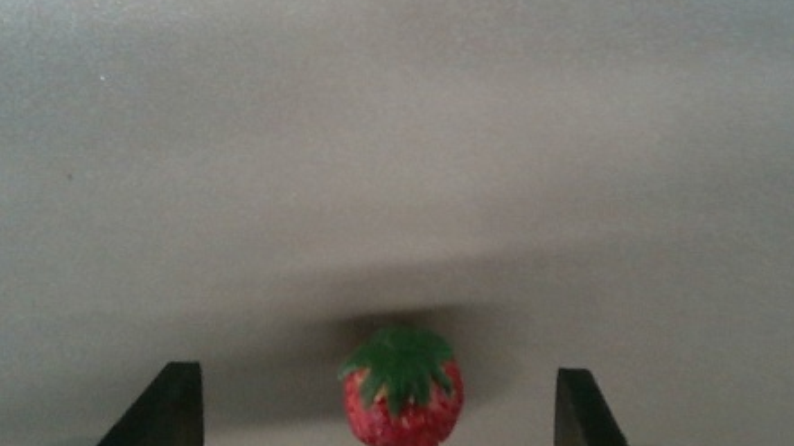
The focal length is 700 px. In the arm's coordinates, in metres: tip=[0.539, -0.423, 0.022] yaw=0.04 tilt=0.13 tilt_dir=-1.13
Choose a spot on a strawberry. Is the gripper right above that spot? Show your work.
Strawberry: pixel (403, 376)
Going straight down, the gripper lands at: (378, 408)
Error right in the image ≈ 0.006 m
Error up in the image ≈ 0.006 m
Image right, in the arm's axes = (cos(yaw), sin(yaw)) = (cos(0.04), sin(0.04)) = (0.999, 0.040)
Image up, in the arm's axes = (-sin(yaw), cos(yaw)) = (-0.040, 0.999)
Move = error right × image right + error up × image up = 0.006 × (0.999, 0.040) + 0.006 × (-0.040, 0.999) = (0.006, 0.006) m
New position = tip + move = (0.539, -0.423) + (0.006, 0.006) = (0.545, -0.417) m
Length of the move = √(0.006² + 0.006²) = 0.008 m
Lined up (within 0.02 m)? 0.008 < 0.02, so yes
